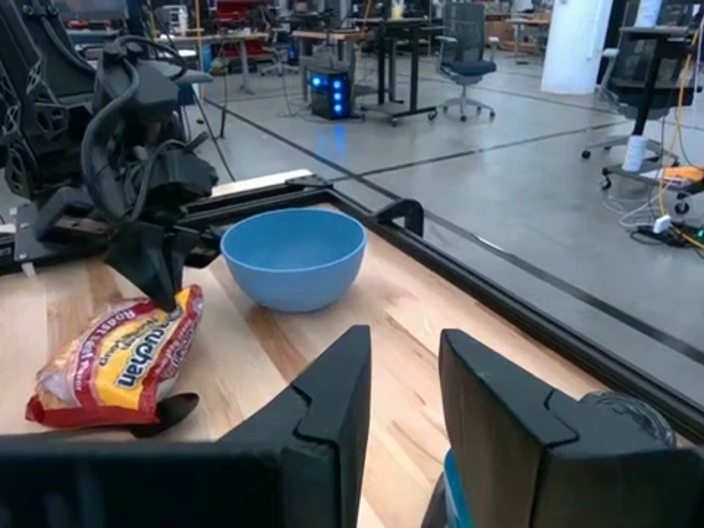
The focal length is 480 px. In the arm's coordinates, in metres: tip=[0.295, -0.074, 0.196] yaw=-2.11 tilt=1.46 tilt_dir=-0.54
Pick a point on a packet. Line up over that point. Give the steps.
Packet: pixel (113, 360)
Spot straight below the gripper: below the image
Gap right in the image: about -0.205 m
Gap up in the image: about 0.202 m
Image right, in the arm's axes = (cos(yaw), sin(yaw)) = (cos(-2.11), sin(-2.11)) = (-0.513, -0.858)
Image up, in the arm's axes = (-sin(yaw), cos(yaw)) = (0.858, -0.513)
Move = gap right * image right + gap up * image up = -0.205 * (-0.513, -0.858) + 0.202 * (0.858, -0.513) = (0.278, 0.072) m
Goal = tip + move = (0.295, -0.074) + (0.278, 0.072) = (0.573, -0.002) m
Length of the move = sqrt(0.278^2 + 0.072^2) = 0.287 m
Lined up to begin with (within 0.02 m)? 0.287 >= 0.02, so no
